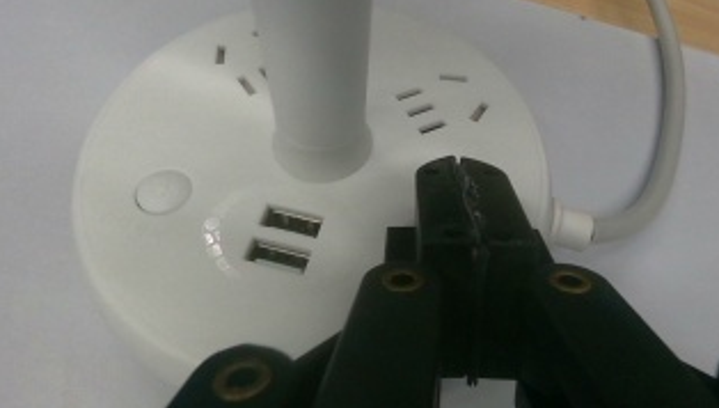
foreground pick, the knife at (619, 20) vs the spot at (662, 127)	Not in frame.
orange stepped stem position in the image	Not in frame.
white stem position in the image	(312, 30)
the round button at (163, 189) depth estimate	12.0 cm.
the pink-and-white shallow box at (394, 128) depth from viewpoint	No pink-and-white shallow box in view.
